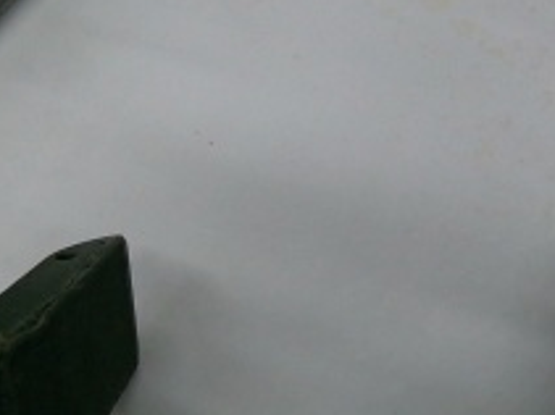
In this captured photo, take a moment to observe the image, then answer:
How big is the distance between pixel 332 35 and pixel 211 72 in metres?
0.031

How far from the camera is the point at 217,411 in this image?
3.98 inches

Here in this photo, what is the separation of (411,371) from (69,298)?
0.200ft

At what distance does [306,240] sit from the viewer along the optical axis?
11.6 centimetres

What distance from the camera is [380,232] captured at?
4.57 inches

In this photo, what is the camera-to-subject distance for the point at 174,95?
0.136m

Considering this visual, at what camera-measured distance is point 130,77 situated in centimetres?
13.9

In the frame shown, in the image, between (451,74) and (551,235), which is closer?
(551,235)

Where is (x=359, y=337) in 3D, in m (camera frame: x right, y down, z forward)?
(0.015, 0.025, 0.106)

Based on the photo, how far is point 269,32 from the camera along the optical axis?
0.145m

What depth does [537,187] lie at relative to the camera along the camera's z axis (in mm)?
119

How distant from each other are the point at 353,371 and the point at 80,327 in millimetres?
50

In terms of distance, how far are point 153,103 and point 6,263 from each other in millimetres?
47

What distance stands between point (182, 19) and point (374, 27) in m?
0.048

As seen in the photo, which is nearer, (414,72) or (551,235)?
(551,235)

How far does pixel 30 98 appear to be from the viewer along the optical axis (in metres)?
0.137

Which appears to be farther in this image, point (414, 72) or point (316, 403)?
point (414, 72)

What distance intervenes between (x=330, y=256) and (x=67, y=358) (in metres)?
0.056

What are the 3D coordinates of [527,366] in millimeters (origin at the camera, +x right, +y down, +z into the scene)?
(46, 30, 101)

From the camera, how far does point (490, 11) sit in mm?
145

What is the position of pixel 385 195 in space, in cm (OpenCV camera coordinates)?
(2.3, -0.2, 12.0)
